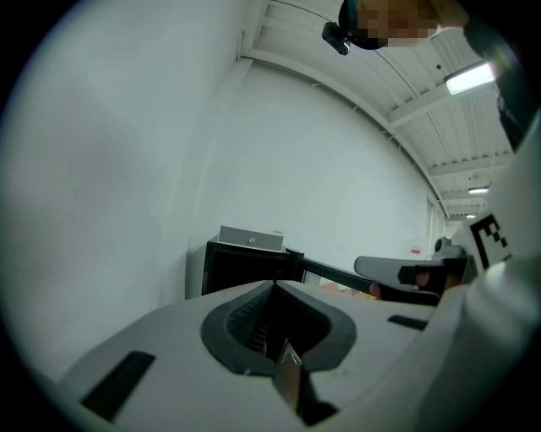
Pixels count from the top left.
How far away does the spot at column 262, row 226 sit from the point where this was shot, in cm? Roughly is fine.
About 82 centimetres.
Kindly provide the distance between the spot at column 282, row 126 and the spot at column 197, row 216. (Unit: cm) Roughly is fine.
About 90 centimetres.
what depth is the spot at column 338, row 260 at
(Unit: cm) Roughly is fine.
About 98 centimetres.
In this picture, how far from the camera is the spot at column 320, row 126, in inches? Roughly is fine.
About 38 inches.
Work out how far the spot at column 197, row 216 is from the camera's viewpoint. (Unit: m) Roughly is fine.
About 0.71 metres.
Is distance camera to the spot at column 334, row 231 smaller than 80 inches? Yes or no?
Yes.
